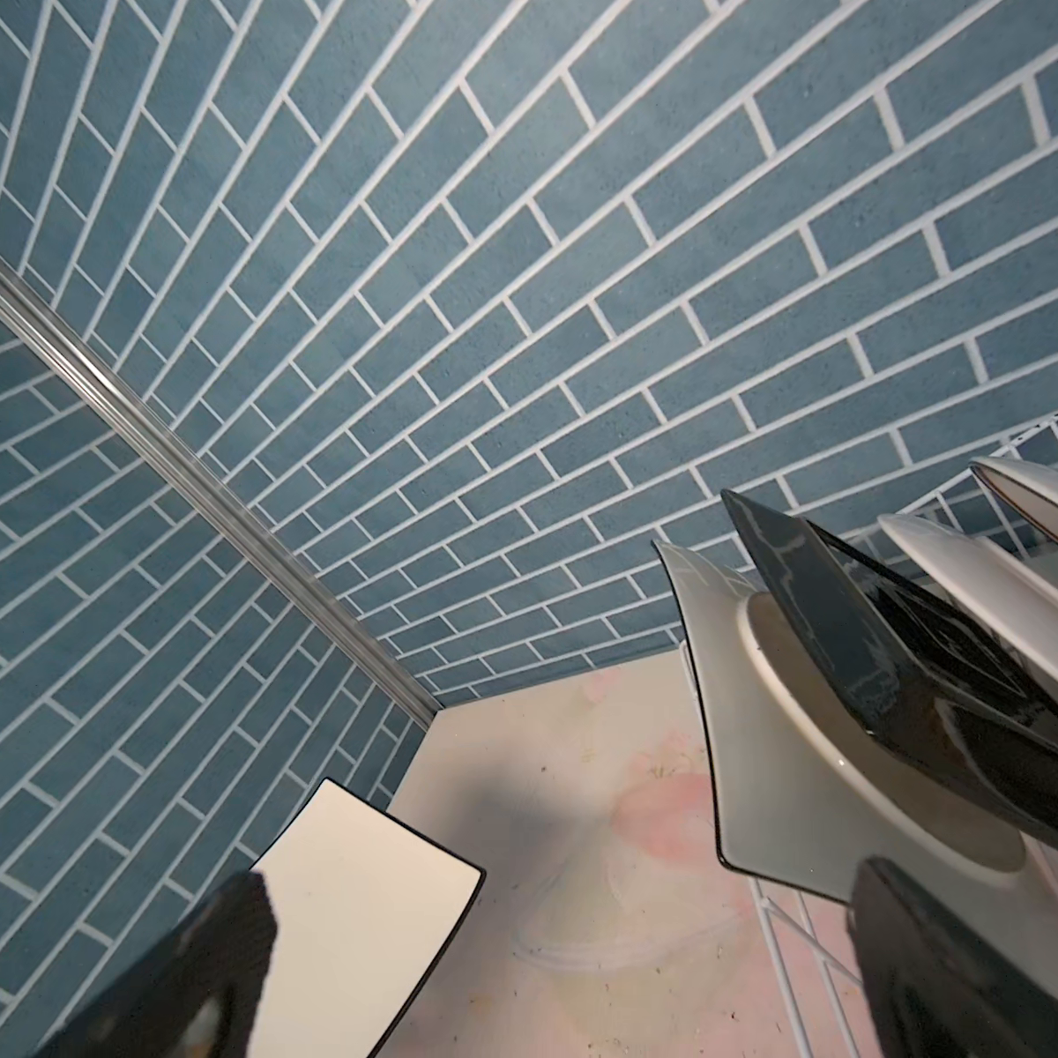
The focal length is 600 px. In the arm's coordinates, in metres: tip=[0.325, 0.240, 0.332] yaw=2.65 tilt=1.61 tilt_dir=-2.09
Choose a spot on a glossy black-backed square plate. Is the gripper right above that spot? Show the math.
Glossy black-backed square plate: pixel (928, 697)
Spot straight below the gripper: below the image
Gap right in the image ≈ 0.085 m
Gap up in the image ≈ 0.118 m
Image right, in the arm's axes = (cos(yaw), sin(yaw)) = (cos(2.65), sin(2.65)) = (-0.882, 0.472)
Image up, in the arm's axes = (-sin(yaw), cos(yaw)) = (-0.472, -0.882)
Move = gap right · image right + gap up · image up = 0.085 · (-0.882, 0.472) + 0.118 · (-0.472, -0.882) = (-0.131, -0.064) m
Target = tip + move = (0.325, 0.240) + (-0.131, -0.064) = (0.194, 0.176) m
Length of the move = √((-0.131)² + (-0.064)²) = 0.146 m
Lined up (within 0.02 m)? 0.146 ≥ 0.02, so no
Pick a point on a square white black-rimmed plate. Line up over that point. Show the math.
Square white black-rimmed plate: pixel (726, 733)
Spot straight below the gripper: below the image
Gap right in the image ≈ 0.014 m
Gap up in the image ≈ 0.122 m
Image right, in the arm's axes = (cos(yaw), sin(yaw)) = (cos(2.65), sin(2.65)) = (-0.882, 0.472)
Image up, in the arm's axes = (-sin(yaw), cos(yaw)) = (-0.472, -0.882)
Move = gap right · image right + gap up · image up = 0.014 · (-0.882, 0.472) + 0.122 · (-0.472, -0.882) = (-0.070, -0.101) m
Target = tip + move = (0.325, 0.240) + (-0.070, -0.101) = (0.255, 0.139) m
Length of the move = √((-0.070)² + (-0.101)²) = 0.123 m
Lined up to begin with (within 0.02 m)? 0.123 ≥ 0.02, so no
